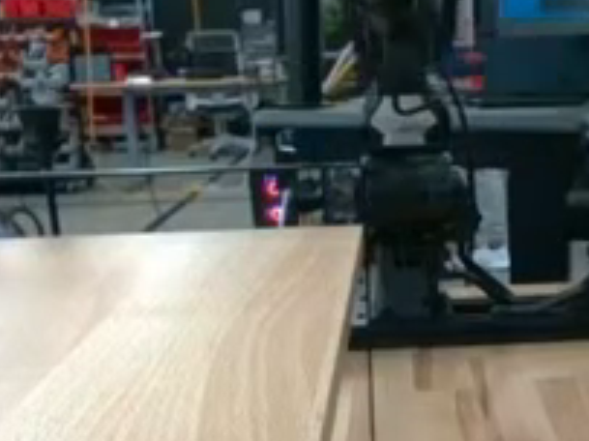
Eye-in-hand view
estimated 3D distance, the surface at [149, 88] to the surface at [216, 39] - 1 ft
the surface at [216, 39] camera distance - 14 ft
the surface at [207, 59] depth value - 14 ft
